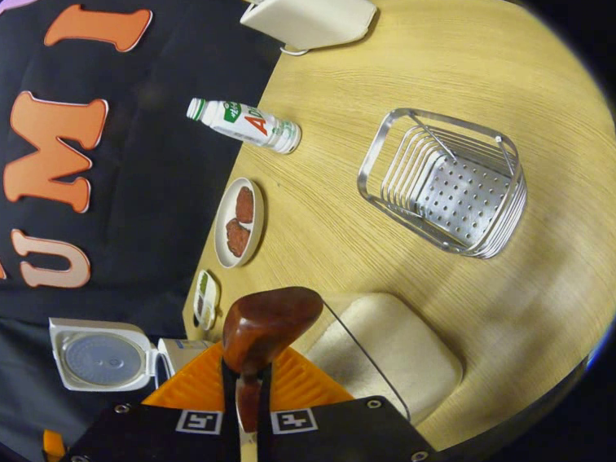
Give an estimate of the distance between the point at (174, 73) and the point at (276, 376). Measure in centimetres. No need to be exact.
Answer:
71 cm
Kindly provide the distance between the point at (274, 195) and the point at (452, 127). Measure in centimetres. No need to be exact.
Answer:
34 cm
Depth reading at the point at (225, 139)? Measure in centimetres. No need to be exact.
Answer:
66 cm
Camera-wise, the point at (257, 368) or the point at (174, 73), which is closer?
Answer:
the point at (257, 368)
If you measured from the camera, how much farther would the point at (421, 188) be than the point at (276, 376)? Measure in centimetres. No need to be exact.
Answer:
14 cm
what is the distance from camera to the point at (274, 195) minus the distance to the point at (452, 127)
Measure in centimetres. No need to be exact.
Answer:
26 cm
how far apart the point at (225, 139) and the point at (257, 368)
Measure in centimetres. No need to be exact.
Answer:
70 cm
